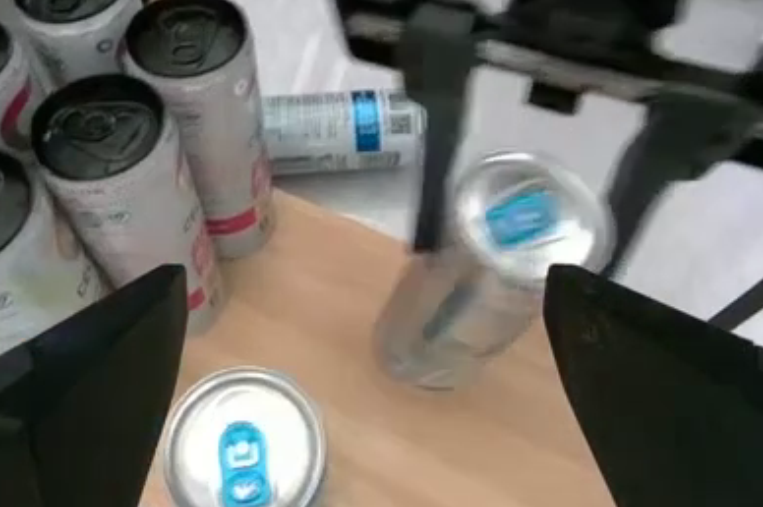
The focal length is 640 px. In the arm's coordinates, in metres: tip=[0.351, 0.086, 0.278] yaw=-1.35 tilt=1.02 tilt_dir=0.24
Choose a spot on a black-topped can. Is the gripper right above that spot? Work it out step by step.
Black-topped can: at (2, 278)
Spot straight below the gripper: (350, 439)
Offset right in the picture ≈ -0.119 m
Offset up in the picture ≈ 0.056 m
Picture right, in the arm's axes = (cos(yaw), sin(yaw)) = (cos(-1.35), sin(-1.35)) = (0.219, -0.976)
Picture up, in the arm's axes = (-sin(yaw), cos(yaw)) = (0.976, 0.219)
Move = offset right × picture right + offset up × picture up = -0.119 × (0.219, -0.976) + 0.056 × (0.976, 0.219) = (0.029, 0.128) m
Target = tip + move = (0.351, 0.086) + (0.029, 0.128) = (0.380, 0.214) m
Length of the move = √(0.029² + 0.128²) = 0.131 m
Lined up (within 0.02 m)? 0.131 ≥ 0.02, so no
